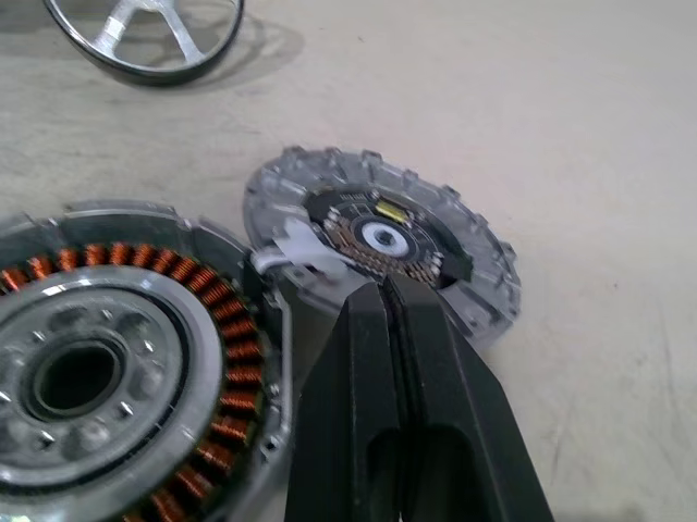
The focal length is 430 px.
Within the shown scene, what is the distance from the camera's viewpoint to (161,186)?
0.152m

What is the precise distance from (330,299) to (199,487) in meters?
0.046

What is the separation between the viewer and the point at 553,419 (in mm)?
119

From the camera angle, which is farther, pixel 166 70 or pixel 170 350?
pixel 166 70

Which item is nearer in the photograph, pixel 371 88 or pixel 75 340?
pixel 75 340

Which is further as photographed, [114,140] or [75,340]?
[114,140]

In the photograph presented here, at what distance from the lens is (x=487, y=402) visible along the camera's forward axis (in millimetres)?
61

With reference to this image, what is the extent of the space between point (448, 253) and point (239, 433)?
0.079 m

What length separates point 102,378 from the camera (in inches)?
3.57

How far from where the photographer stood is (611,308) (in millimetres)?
146

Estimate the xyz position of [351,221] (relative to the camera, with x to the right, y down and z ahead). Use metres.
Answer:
(0.002, -0.012, 0.133)

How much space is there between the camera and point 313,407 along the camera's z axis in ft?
0.209

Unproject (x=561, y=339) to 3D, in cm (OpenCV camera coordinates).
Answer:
(6.9, 2.5, 13.6)

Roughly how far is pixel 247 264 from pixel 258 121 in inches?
3.87

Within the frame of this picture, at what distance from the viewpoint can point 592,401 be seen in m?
0.124

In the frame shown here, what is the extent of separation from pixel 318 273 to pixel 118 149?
0.107 meters

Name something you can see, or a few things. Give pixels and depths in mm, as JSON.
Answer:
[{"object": "housing", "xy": [99, 371], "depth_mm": 91}]

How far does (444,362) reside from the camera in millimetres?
64
